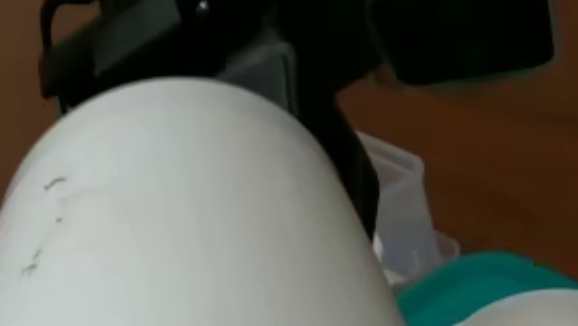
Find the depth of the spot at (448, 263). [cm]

approx. 59.1 cm

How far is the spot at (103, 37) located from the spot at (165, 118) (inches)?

approx. 3.8 in

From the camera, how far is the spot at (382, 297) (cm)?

approx. 7.9 cm

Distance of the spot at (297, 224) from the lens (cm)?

approx. 8.1 cm

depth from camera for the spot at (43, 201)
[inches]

approx. 3.4 in

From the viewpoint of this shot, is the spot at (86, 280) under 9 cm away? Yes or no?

yes

